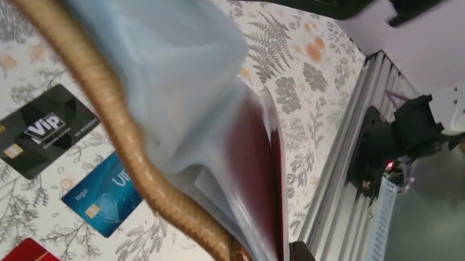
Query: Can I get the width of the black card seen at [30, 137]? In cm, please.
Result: about 5.4 cm
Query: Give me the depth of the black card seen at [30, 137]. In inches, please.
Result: about 11.7 in
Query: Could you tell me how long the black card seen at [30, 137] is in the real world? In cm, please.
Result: about 8.3 cm
